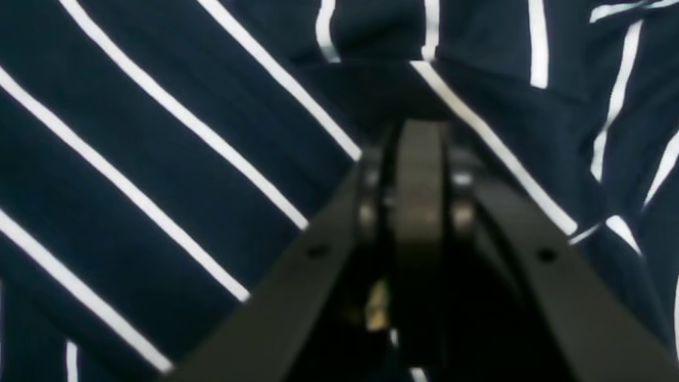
| larger camera distance point 187,166 or point 597,77 | point 187,166 |
| direct distance point 155,100–point 265,76 | 0.031 m |
| point 155,100 range from camera | 0.163 m |
